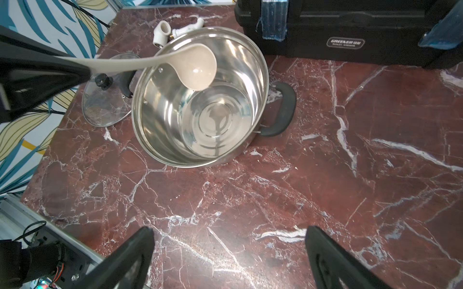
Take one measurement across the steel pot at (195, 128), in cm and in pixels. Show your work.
Physical span ≈ 25.3 cm
Edges: (135, 135), (266, 65)
Span in pixels = √((266 − 135)² + (135 − 65)²) = 149 px
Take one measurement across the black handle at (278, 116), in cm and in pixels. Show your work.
Physical span ≈ 7.7 cm
Edges: (273, 136), (287, 84)
Span in pixels = √((287 − 273)² + (136 − 84)²) = 54 px
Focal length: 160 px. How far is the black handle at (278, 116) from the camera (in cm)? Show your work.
Depth = focal length × physical span / span in pixels = 160 × 7.7 / 54 = 22.8 cm
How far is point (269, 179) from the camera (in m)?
0.330
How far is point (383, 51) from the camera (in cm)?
30.1
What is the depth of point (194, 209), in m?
0.351
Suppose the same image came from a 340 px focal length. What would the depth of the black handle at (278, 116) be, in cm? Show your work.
Depth = focal length × physical span / span in pixels = 340 × 7.7 / 54 = 48.5 cm
